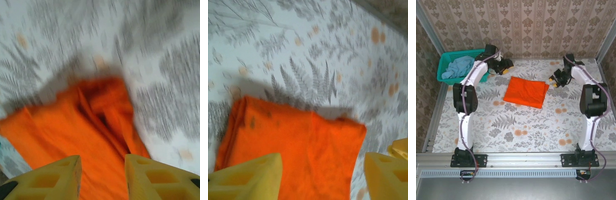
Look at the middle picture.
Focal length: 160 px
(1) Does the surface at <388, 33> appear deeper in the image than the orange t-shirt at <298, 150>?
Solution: yes
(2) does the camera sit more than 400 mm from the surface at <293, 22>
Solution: no
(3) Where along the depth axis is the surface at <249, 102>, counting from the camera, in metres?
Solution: 0.169 m
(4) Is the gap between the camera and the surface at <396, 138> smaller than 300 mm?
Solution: no
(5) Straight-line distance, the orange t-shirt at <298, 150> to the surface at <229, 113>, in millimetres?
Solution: 99 mm
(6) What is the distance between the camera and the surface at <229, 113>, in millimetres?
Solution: 186 mm
